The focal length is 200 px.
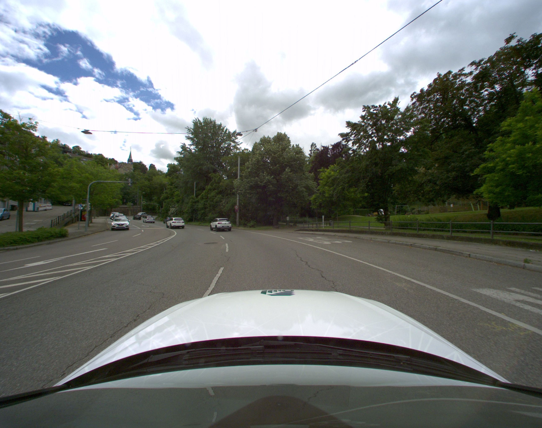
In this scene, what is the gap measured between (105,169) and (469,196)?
4630 cm

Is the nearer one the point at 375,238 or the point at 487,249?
the point at 487,249

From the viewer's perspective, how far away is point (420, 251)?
7.76 m

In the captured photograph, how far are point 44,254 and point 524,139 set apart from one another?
24.5m

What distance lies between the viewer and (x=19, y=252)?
11.5m

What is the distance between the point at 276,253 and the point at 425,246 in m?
6.18

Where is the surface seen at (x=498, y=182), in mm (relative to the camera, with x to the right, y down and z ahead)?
(12567, -1702, 11402)

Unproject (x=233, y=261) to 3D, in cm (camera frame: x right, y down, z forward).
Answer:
(-145, 166, 708)

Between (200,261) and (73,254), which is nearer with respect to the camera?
(200,261)

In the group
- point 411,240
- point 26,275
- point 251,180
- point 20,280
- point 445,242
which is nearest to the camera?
point 20,280

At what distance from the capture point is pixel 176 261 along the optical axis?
7.43 metres

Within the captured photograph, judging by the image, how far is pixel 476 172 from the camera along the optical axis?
1083cm

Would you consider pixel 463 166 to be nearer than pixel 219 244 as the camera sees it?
No

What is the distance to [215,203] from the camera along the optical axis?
39.8 metres

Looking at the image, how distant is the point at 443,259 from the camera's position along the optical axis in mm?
6367

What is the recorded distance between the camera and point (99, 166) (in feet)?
92.3

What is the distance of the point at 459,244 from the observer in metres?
8.30

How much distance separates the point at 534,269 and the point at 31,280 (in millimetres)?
12977

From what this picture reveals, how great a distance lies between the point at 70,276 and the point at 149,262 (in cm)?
199

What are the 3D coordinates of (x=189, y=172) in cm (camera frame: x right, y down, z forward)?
(-2275, -1053, 5387)

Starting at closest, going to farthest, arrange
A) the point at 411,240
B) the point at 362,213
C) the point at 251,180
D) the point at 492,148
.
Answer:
the point at 411,240 < the point at 492,148 < the point at 251,180 < the point at 362,213

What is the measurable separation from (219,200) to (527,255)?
36.7 m

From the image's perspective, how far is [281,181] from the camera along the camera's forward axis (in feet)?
90.5
